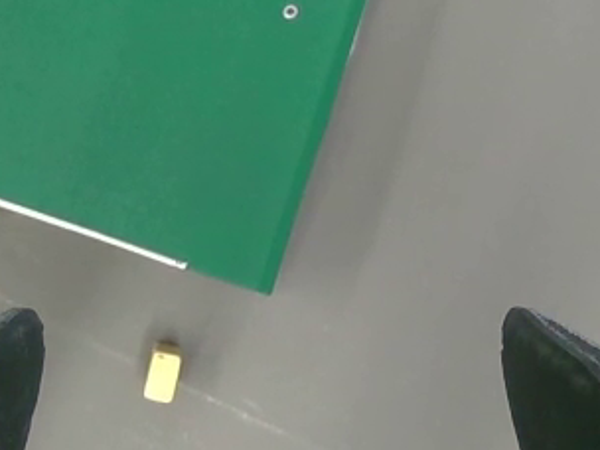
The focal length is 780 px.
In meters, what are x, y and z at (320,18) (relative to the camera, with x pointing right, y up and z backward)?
(0.009, 0.086, -0.322)

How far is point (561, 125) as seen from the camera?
42.5 centimetres

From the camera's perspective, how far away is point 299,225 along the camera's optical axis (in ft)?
1.31

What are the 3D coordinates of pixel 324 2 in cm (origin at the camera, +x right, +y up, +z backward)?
(1.0, 9.3, -32.3)

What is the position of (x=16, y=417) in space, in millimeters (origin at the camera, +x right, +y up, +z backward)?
(-49, -33, -133)

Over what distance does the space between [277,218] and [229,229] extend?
0.02m

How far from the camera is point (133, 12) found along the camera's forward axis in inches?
12.81

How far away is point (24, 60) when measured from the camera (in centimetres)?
32.6

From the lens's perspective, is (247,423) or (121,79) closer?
(121,79)

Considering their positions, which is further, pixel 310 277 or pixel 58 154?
pixel 310 277

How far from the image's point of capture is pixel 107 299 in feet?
1.25

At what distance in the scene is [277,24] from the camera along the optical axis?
323 mm

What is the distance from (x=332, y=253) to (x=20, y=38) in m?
0.18

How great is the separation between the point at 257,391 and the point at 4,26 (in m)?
0.21

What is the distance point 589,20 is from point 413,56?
0.10m

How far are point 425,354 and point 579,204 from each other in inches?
4.71

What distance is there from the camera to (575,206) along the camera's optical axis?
0.43m

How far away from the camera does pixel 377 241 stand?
1.334 ft

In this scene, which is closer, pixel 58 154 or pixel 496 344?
pixel 58 154

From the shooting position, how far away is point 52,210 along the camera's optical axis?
0.32 metres

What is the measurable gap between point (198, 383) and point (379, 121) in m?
0.16
